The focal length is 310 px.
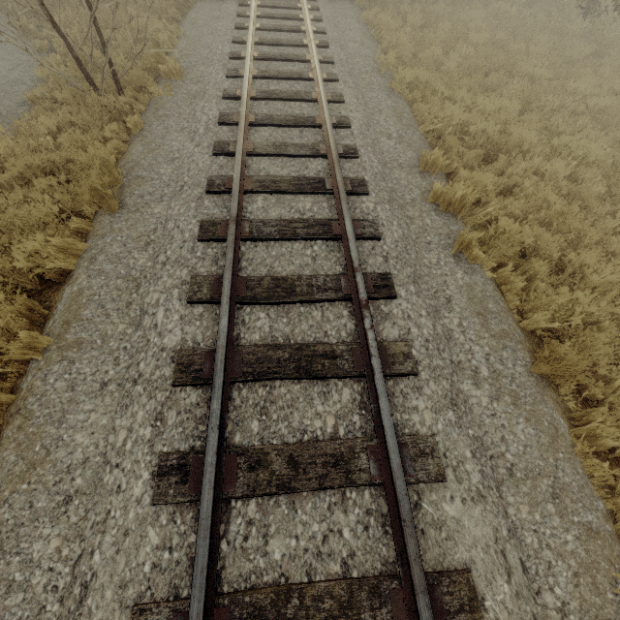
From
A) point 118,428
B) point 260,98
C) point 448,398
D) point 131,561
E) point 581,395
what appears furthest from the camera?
point 260,98

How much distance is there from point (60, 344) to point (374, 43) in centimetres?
1103

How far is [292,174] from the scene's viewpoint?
5055 mm

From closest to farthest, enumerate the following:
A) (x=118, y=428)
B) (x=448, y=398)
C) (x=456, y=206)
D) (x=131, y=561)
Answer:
1. (x=131, y=561)
2. (x=118, y=428)
3. (x=448, y=398)
4. (x=456, y=206)

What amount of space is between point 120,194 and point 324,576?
5478 mm

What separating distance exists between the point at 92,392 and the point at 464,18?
1596cm

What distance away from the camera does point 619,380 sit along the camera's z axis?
12.5 ft

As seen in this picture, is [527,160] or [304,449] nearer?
[304,449]

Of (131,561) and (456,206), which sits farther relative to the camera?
(456,206)

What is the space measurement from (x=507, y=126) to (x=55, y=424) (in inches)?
362

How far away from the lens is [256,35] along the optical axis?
8258 millimetres

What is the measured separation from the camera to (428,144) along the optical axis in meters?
6.54

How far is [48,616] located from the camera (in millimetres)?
2264

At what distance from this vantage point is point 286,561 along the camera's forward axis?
7.86 feet

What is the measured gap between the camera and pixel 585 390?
4004mm

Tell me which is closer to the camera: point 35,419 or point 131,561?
point 131,561

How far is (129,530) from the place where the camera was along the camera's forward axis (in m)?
2.44

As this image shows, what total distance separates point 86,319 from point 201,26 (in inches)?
381

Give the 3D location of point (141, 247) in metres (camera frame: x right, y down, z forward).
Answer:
(-2.29, -0.85, 4.22)

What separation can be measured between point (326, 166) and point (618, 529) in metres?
5.72

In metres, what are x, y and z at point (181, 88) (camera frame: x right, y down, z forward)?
(-2.79, -4.81, 6.73)

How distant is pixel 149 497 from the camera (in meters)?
2.57

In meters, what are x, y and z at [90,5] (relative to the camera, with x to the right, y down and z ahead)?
(-3.89, -5.41, 5.50)
